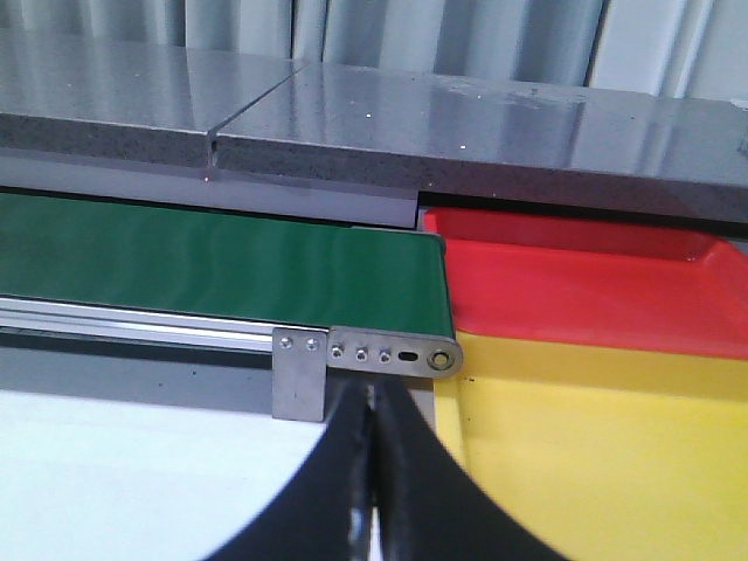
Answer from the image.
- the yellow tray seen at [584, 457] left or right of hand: right
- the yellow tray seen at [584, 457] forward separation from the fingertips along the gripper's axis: 19.4 cm
